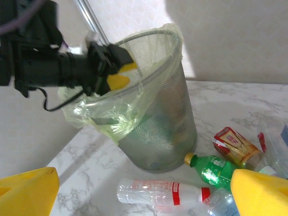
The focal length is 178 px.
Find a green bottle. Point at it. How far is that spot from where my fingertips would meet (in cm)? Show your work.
Where the fingertips would meet: at (145, 177), depth ≈ 9.3 cm
Green bottle: at (216, 170), depth ≈ 35.3 cm
Ahead = object depth - fingertip depth = 35.3 - 9.3 = 26.0 cm
Right of the fingertips ≈ 14.5 cm
Down from the fingertips ≈ 8.7 cm
Total distance = sqrt(ahead^2 + right^2 + down^2) = sqrt(26.0^2 + 14.5^2 + 8.7^2) = 31.0 cm
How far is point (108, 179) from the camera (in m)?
0.514
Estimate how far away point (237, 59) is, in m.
0.568
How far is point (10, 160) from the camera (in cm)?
63.8
